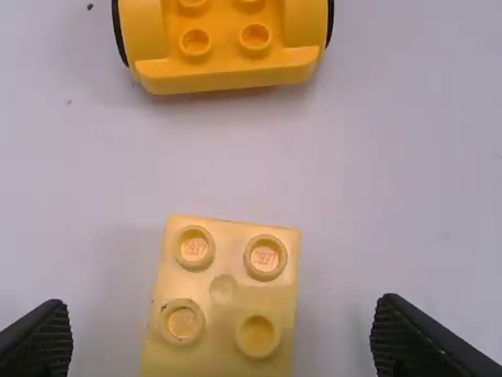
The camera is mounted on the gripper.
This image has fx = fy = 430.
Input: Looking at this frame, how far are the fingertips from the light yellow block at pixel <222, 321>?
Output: 0.3 cm
